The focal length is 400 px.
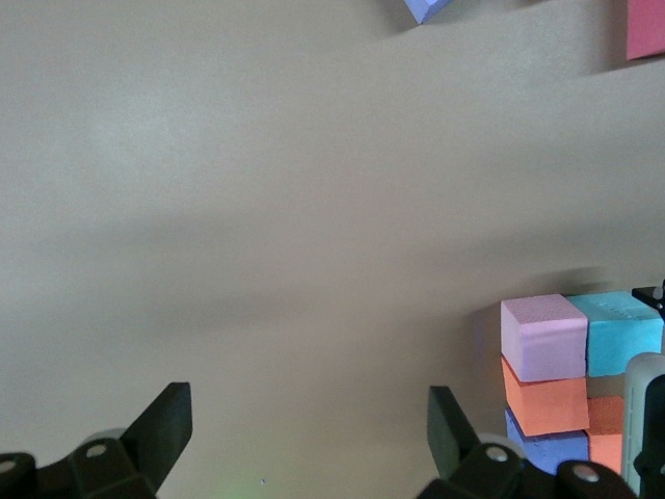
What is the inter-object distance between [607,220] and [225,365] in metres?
0.440

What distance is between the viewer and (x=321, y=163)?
0.401 metres

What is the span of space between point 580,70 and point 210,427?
0.560 m

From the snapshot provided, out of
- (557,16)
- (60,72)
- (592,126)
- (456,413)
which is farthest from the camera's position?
(60,72)

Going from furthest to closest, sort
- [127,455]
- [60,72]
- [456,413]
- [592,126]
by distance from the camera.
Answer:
[60,72]
[592,126]
[456,413]
[127,455]

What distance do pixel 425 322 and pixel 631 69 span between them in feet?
0.994

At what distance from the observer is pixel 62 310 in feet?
1.559

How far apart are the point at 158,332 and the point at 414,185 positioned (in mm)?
336

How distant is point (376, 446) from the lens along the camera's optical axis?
0.494 m

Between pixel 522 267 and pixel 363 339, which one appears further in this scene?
pixel 363 339

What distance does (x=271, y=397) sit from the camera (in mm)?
486

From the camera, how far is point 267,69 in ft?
1.246

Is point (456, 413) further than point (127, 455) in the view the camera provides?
Yes

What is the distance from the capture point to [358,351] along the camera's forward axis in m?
0.458

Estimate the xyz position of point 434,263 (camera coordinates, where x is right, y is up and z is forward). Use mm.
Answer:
(104, -10, 421)

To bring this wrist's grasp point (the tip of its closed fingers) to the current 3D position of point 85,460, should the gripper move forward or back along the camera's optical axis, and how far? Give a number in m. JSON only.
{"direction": "back", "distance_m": 0.062}

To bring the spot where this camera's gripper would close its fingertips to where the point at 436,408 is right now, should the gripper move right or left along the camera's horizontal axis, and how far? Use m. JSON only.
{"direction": "right", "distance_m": 0.045}

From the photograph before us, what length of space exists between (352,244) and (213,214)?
151 millimetres

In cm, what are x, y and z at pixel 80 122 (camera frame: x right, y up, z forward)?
(-26.1, 13.5, 40.9)

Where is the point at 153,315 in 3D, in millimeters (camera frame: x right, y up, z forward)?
(-212, -71, 467)

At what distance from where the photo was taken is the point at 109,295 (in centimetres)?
46.4

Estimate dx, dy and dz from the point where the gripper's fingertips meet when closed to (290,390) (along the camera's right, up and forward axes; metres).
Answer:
(-0.044, -0.100, 0.317)

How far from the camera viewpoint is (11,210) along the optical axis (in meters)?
0.443

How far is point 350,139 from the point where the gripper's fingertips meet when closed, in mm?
288

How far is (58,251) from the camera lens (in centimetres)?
45.3

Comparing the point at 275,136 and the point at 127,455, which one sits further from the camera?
the point at 275,136

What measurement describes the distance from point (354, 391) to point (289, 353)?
8.9 centimetres
